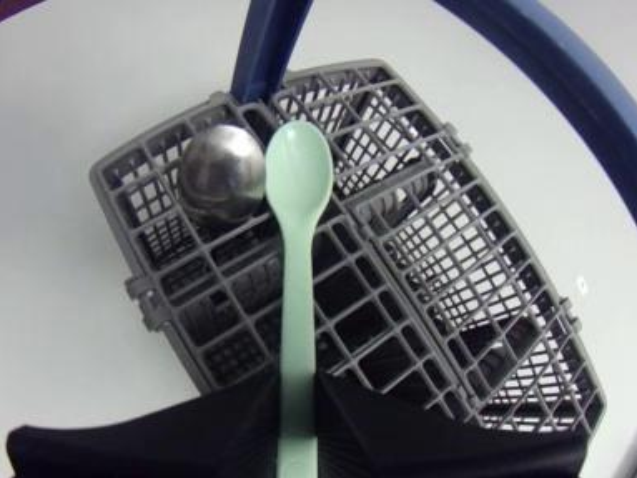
What does the metal spoon at pixel column 222, row 167 measure across?
26 mm

I'd like the distance from the camera to the pale green spoon at pixel column 295, row 184.
121 mm

